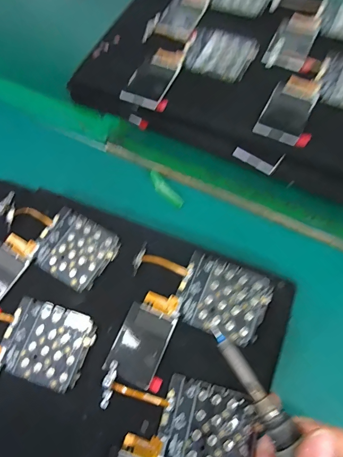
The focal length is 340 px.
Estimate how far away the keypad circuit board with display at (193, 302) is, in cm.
30.0
